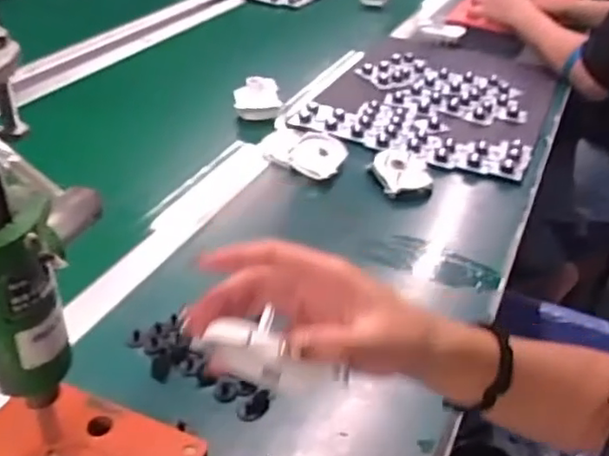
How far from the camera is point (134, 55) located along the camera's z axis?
1211 mm

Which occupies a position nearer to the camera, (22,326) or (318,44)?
(22,326)

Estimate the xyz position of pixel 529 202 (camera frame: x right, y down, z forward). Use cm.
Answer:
(29.5, -3.3, 82.1)

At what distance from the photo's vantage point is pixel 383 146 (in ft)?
2.951

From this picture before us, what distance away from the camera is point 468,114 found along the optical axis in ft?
3.270

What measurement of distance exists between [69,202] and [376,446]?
0.309m

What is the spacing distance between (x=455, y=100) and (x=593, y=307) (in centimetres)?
82.3

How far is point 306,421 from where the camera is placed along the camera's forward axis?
52.0 centimetres

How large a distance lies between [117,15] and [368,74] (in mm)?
1029

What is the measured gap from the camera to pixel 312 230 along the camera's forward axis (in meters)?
0.753

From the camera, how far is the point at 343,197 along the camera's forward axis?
2.671 feet

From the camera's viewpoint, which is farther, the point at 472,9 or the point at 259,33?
the point at 259,33

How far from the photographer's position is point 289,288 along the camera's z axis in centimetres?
37.9

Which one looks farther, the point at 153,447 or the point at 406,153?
the point at 406,153

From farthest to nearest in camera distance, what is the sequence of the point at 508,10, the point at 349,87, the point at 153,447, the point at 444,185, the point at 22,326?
the point at 508,10 > the point at 349,87 > the point at 444,185 > the point at 153,447 > the point at 22,326

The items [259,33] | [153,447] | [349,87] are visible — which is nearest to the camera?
[153,447]

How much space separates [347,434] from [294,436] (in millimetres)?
43

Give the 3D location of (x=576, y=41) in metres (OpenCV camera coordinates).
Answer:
(0.521, -0.358, 1.203)

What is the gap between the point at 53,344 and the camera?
1.064ft

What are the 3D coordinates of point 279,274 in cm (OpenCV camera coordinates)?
(-1.5, 2.8, 37.3)

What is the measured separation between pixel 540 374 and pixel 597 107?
817 mm

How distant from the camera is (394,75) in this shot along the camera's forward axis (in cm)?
109.6
